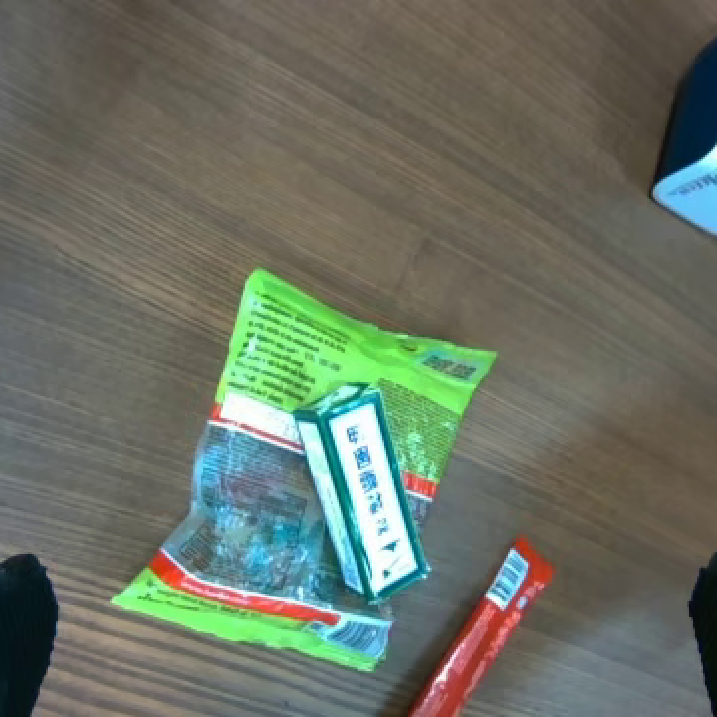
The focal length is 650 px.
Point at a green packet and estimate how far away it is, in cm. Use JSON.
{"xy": [241, 578], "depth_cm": 28.2}
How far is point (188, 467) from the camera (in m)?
0.303
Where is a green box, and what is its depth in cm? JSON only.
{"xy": [343, 427], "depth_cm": 28.4}
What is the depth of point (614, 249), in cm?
41.8
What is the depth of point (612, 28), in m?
0.419
